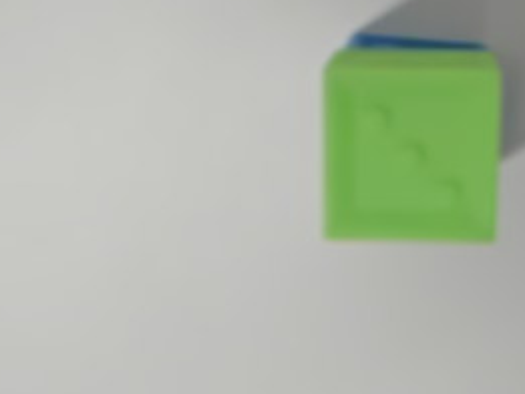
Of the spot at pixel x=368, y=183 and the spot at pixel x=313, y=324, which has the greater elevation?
spot at pixel x=368, y=183
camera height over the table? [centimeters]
40.8
